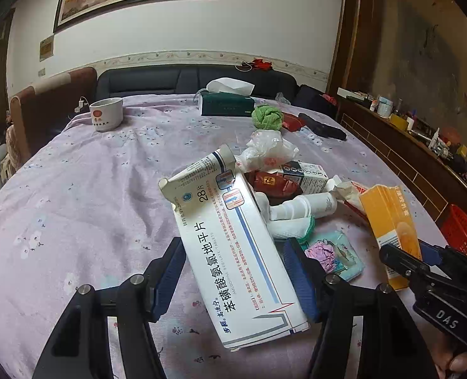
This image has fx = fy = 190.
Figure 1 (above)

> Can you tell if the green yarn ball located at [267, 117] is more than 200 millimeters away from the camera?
Yes
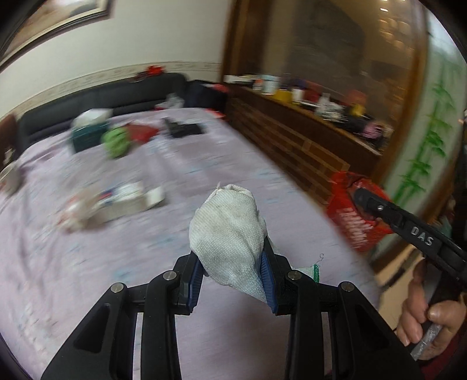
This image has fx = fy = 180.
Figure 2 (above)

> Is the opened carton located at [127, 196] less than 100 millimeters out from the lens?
No
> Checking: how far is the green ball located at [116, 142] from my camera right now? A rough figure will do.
Approximately 348 millimeters
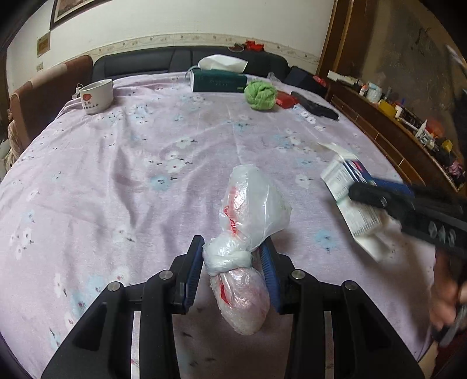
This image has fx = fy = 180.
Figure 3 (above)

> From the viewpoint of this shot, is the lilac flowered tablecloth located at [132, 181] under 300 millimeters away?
Yes
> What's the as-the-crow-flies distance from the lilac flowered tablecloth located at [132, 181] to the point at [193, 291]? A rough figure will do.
Approximately 145 millimeters
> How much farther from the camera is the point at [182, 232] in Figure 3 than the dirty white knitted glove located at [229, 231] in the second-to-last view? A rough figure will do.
51 millimeters
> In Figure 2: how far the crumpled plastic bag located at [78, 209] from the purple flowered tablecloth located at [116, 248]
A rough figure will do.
Approximately 80 millimeters
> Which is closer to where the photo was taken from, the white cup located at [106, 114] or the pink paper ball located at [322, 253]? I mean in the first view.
The pink paper ball
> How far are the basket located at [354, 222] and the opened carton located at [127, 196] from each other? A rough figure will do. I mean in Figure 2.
Approximately 398 millimeters
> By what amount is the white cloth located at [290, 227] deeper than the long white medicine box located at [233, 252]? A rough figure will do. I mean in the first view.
Approximately 62 millimeters
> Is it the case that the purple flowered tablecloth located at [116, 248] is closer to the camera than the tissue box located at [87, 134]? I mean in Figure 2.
Yes
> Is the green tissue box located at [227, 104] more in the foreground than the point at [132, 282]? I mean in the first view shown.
No
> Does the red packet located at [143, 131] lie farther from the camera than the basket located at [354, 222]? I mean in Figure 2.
Yes
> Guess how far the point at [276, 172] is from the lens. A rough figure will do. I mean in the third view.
Approximately 221 millimeters
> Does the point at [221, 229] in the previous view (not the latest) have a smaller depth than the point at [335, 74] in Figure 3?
Yes
